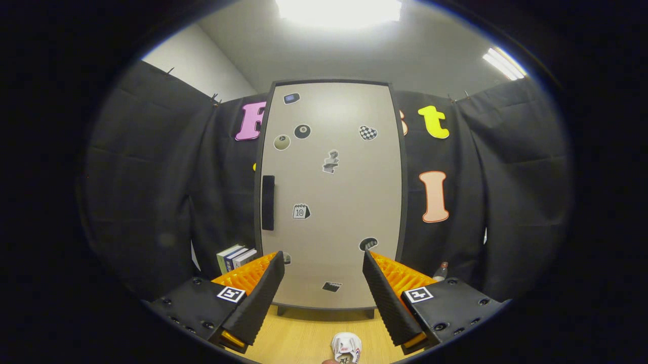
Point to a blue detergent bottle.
I don't see any blue detergent bottle in this image.
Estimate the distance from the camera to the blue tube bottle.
I can't spot any blue tube bottle.
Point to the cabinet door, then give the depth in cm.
(344, 212), 37.9cm
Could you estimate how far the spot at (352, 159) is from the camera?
about 38.0cm
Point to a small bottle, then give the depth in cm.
(441, 271), 53.0cm
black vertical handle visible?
yes
